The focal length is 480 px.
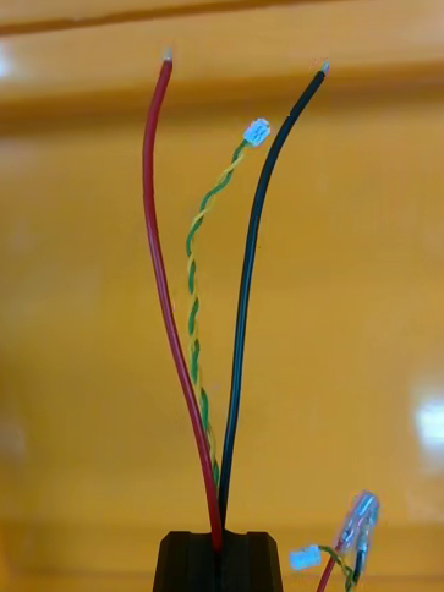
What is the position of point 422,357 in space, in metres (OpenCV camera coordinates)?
(0.095, 0.029, 0.226)

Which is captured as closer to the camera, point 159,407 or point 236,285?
point 236,285

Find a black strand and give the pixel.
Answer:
(247,288)

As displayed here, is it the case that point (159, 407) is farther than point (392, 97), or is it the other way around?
point (159, 407)

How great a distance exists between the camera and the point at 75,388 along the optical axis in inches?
9.70

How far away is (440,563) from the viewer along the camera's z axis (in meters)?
0.276

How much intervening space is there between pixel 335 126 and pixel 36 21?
0.371ft

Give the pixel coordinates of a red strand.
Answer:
(164, 288)

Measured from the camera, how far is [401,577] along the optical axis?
0.283 metres

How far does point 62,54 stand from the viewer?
12.8cm

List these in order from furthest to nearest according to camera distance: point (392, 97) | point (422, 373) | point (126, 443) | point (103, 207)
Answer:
point (126, 443) → point (422, 373) → point (103, 207) → point (392, 97)

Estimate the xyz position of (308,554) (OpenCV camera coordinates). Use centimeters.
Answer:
(5.0, 15.0, 27.4)

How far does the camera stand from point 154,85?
0.131 m

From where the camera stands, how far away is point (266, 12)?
0.121 metres

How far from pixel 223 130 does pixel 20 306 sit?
4.95 inches

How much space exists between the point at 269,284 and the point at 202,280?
3.0 cm

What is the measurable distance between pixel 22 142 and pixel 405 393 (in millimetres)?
208

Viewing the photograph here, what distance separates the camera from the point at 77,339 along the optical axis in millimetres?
235

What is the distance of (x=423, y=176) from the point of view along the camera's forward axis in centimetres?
19.6
